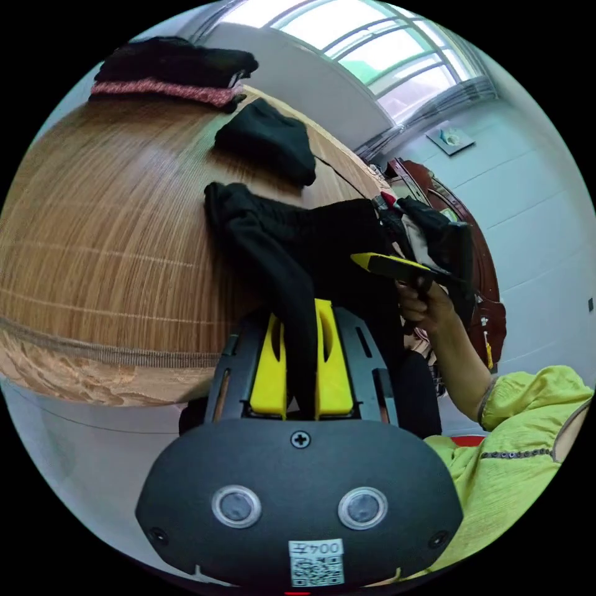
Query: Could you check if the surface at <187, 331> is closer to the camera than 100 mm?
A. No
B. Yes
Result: A. No
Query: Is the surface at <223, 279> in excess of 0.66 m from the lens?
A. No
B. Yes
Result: A. No
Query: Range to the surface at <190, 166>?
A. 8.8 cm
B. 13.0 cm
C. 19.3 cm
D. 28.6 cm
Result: D. 28.6 cm
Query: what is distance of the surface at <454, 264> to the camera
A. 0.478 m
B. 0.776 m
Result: B. 0.776 m
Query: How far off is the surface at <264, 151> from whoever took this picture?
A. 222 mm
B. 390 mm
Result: B. 390 mm
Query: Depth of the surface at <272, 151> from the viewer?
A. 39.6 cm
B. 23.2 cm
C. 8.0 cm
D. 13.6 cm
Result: A. 39.6 cm
